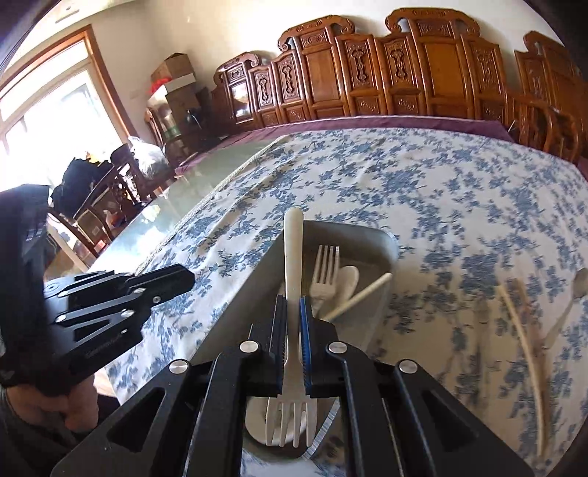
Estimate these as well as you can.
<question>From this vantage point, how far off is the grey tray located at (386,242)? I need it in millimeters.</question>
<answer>194 millimeters</answer>
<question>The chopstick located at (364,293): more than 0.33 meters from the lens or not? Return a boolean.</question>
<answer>false</answer>
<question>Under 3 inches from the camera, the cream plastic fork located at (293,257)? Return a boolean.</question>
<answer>false</answer>
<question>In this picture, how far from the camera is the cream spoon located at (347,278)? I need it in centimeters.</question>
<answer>21.1 centimeters</answer>
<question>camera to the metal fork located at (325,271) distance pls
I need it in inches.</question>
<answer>8.9 inches</answer>
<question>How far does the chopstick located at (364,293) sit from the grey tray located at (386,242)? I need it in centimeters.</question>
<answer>5.0 centimeters</answer>
